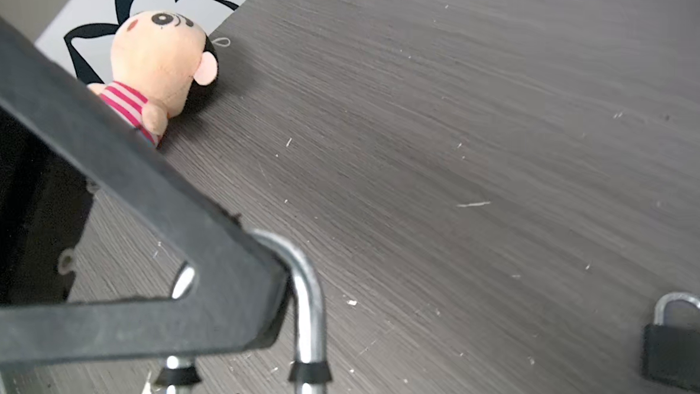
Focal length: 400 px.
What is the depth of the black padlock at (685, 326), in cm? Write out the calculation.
Real span ≈ 5.5 cm
Edges: (681, 388), (688, 293)
Span in pixels = √((688 − 681)² + (388 − 293)²) = 95 px
Distance from the camera = focal length × real span ÷ span in pixels = 400 × 5.5 ÷ 95 = 23.2 cm
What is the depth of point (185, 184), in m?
0.072
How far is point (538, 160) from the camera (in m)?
0.305
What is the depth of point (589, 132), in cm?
30.2
